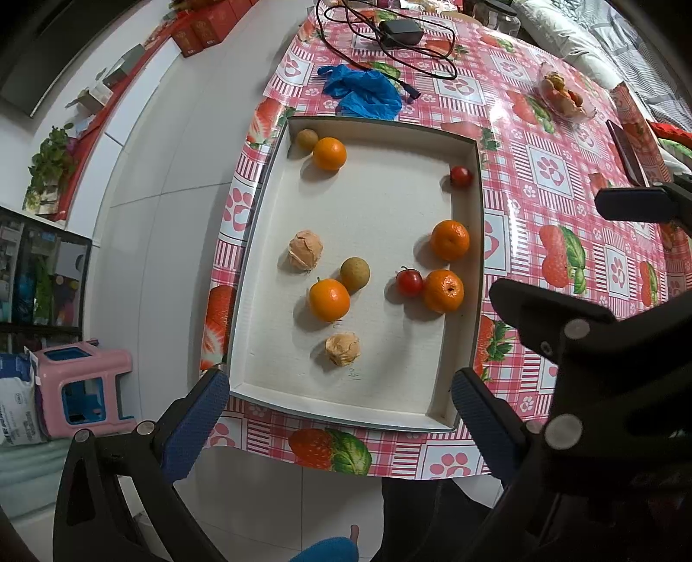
Measured point to point, the small brown fruit at pixel <308, 140> and the papery husked fruit at pixel <342, 349> are 8.3 inches apart.
The distance from the camera to the mandarin at pixel <444, 290> comes out to 8.1 inches.
The camera is separated from the surface at <309, 480> by 29.2 inches.
Subtracting the depth of the brownish-green round fruit at pixel <355, 273> from that of the crumpled blue glove at pixel <363, 92> gives 1.6 inches.
From the viewpoint of this photo, the small red tomato at pixel <409, 282> is 8.7 inches away.
The estimated distance from the mandarin at pixel <444, 290> to the brownish-green round fruit at pixel <355, 273> is 3.0 inches.
From the viewpoint of this photo, the papery husked fruit at pixel <342, 349> is 8.4 inches away.
The lone red tomato at pixel <461, 176> appears at a camera distance of 9.1 inches.
